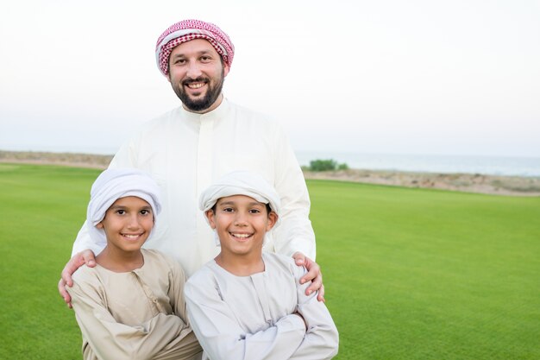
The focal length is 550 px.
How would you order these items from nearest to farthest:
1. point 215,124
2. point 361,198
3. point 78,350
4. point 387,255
point 215,124, point 78,350, point 387,255, point 361,198

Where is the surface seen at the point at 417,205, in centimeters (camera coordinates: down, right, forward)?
(49, 281, 1058)

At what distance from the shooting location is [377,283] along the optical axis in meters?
4.98

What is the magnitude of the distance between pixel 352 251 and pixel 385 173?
67.5ft

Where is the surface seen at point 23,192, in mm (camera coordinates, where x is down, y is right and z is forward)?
(254, -5184, 11656)

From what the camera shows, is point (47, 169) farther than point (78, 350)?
Yes

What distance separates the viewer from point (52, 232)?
23.4ft

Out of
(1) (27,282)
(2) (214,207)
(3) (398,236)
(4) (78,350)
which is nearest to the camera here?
(2) (214,207)

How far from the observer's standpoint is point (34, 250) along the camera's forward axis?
236 inches

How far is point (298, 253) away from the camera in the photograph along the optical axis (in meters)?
2.27

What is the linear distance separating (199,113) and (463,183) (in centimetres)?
1852

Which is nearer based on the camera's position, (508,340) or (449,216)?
(508,340)

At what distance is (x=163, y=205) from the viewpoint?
8.41ft

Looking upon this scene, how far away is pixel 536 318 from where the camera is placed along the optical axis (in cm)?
425

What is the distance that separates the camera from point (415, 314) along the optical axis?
4180 mm

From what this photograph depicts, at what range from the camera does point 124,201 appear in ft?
7.07

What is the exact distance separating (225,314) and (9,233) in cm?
591

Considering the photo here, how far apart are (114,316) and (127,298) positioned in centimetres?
8

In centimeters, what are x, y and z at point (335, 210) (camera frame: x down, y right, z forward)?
(52, 113, 950)

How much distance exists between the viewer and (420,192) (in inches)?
538

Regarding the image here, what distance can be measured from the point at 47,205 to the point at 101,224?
8.02 meters

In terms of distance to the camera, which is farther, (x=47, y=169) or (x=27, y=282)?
(x=47, y=169)

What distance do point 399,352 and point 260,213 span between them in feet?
5.99
